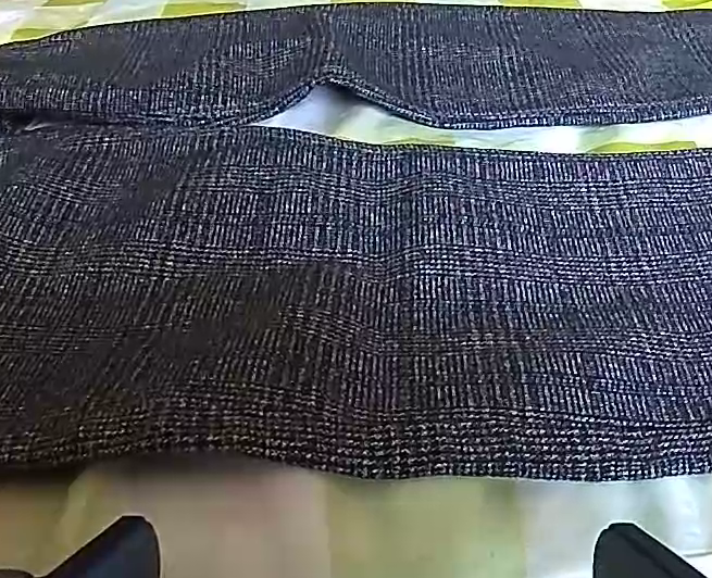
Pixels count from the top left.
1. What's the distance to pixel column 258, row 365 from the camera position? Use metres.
The camera is 0.220 metres from pixel column 258, row 365.
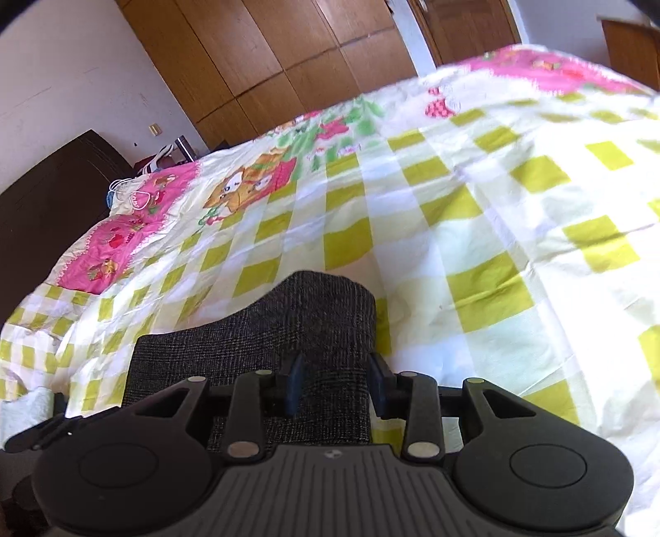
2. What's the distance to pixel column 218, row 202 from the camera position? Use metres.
The camera is 0.681 metres from pixel column 218, row 202.
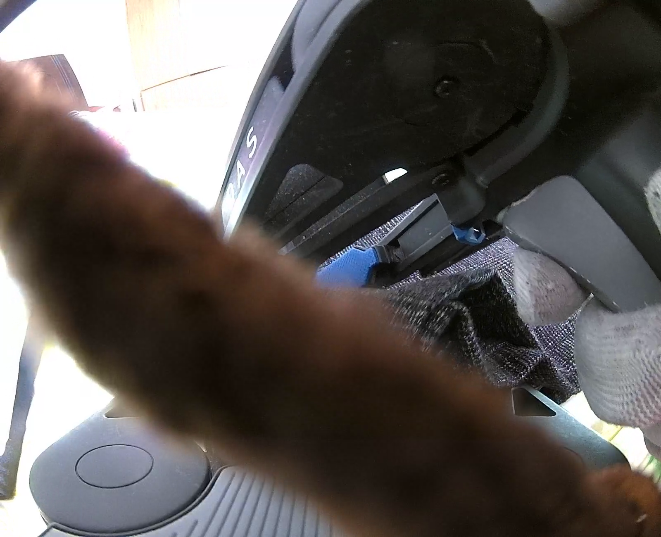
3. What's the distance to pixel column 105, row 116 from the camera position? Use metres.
The camera is 0.877 metres from pixel column 105, row 116.
